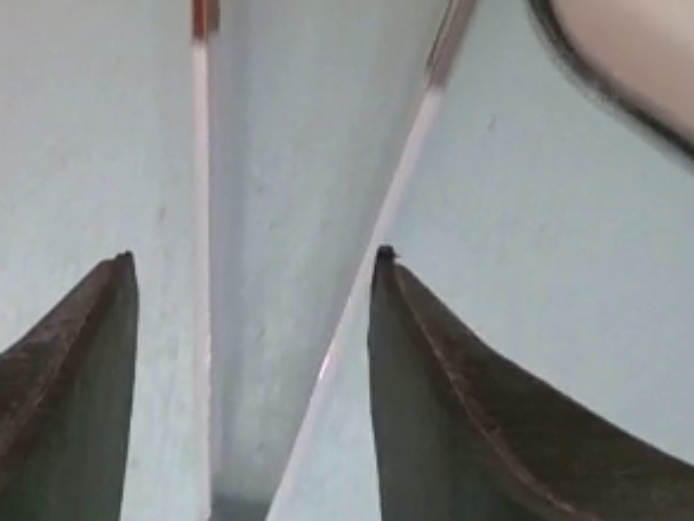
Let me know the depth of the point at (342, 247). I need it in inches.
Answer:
about 10.5 in
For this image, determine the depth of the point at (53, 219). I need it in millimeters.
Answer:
about 267 mm
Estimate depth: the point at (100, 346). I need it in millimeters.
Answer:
about 111 mm
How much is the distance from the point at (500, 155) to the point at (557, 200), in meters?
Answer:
about 0.018 m
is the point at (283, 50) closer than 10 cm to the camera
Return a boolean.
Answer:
false
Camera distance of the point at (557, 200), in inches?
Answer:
about 10.3 in
